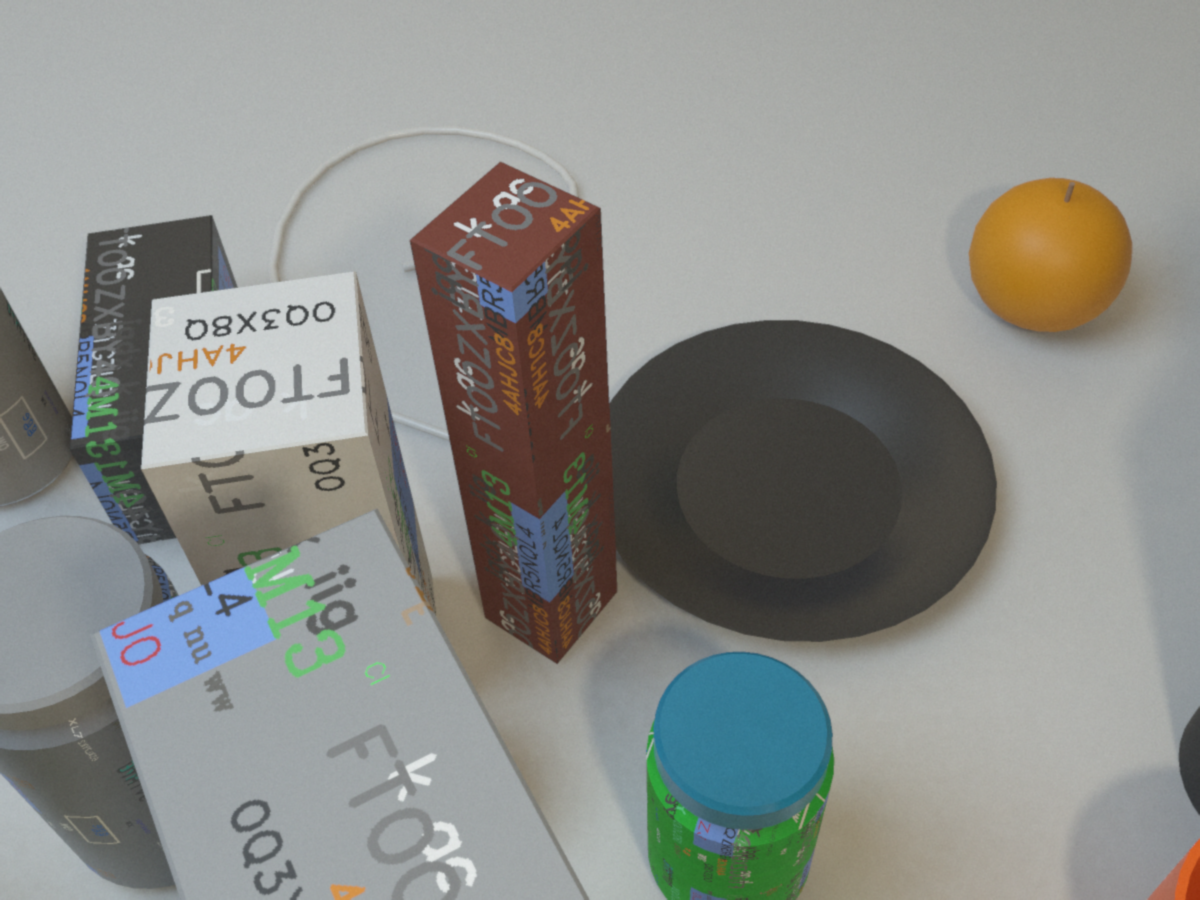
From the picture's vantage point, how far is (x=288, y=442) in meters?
0.382

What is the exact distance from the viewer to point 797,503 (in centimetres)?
58.5

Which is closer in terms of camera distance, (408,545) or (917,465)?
(408,545)

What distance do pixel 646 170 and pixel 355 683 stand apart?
0.569 metres

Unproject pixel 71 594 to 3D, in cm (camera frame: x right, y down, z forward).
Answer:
(-16.3, 4.4, 40.1)

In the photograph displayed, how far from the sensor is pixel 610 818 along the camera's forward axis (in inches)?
19.75

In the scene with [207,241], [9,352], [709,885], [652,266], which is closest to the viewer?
[709,885]

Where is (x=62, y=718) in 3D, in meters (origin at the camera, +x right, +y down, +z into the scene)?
(-0.160, 0.080, 0.387)

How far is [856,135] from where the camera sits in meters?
0.748

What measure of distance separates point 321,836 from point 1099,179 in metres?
0.648

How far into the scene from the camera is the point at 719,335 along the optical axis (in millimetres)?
632

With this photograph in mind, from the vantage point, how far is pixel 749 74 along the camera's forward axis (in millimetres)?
786

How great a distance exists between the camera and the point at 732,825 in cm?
39.9

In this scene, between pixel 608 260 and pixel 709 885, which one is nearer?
pixel 709 885

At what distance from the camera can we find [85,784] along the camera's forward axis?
413mm

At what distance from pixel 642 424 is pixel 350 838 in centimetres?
42.5

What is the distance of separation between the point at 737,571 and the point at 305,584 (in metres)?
0.364

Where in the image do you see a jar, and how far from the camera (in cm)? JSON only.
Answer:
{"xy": [737, 780], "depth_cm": 39.7}

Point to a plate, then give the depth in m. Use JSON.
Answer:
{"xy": [797, 480], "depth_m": 0.593}
